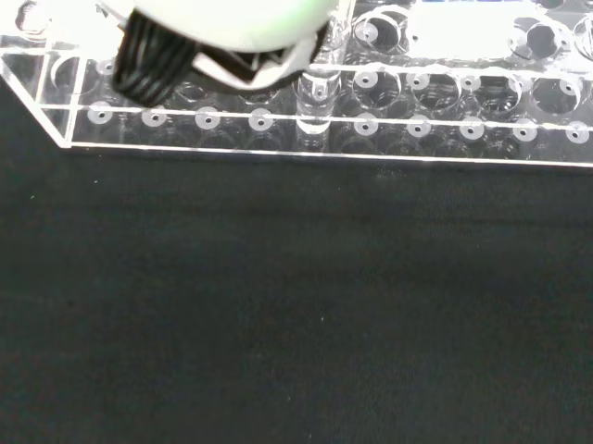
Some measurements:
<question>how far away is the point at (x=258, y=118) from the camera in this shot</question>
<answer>25.7 cm.</answer>
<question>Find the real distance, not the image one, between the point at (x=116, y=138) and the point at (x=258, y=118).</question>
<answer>6.5 cm.</answer>
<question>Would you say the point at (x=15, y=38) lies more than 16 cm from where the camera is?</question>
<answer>Yep.</answer>
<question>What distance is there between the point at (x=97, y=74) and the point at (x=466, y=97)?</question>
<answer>16.0 cm.</answer>
